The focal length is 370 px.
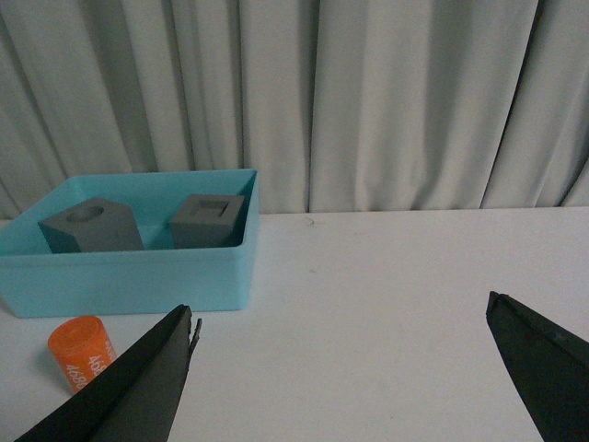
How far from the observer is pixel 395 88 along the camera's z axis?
0.582 metres

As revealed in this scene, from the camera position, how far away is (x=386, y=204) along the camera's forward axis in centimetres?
69.8

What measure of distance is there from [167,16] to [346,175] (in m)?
0.368

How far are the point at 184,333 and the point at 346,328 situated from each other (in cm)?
38.1

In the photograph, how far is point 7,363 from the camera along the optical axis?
1.365 ft

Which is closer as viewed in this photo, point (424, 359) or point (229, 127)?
point (424, 359)

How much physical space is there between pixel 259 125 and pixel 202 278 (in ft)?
0.903

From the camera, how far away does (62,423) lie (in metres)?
0.062

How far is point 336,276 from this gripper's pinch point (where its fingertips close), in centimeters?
44.3

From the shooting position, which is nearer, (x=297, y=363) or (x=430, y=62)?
(x=297, y=363)

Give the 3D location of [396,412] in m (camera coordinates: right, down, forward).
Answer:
(0.098, 0.183, 0.354)

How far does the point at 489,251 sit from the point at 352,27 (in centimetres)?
39.9

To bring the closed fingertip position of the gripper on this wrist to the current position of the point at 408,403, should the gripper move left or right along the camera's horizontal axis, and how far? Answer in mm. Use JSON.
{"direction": "right", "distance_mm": 105}

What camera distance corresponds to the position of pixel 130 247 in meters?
0.555

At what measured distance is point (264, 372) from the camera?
0.399 meters

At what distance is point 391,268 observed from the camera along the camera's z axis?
1.809 feet

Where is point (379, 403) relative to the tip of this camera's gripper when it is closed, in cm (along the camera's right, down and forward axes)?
(7.6, 15.5, 26.3)

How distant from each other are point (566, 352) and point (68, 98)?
678 millimetres

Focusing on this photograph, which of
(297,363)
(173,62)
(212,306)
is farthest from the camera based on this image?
(173,62)

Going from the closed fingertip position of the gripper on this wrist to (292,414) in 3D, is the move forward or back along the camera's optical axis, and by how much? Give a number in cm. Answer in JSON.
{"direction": "forward", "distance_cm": 25.5}

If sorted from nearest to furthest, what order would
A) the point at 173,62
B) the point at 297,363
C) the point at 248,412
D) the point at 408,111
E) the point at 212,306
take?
the point at 248,412 < the point at 297,363 < the point at 212,306 < the point at 173,62 < the point at 408,111

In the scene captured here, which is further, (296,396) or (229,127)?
(229,127)

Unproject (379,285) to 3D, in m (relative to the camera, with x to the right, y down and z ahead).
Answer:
(0.120, 0.086, 0.519)

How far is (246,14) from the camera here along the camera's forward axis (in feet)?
1.630

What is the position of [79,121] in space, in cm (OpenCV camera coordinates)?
(-35.0, -17.0, 59.1)

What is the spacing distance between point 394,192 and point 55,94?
1.917ft

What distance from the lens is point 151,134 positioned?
59.3 centimetres
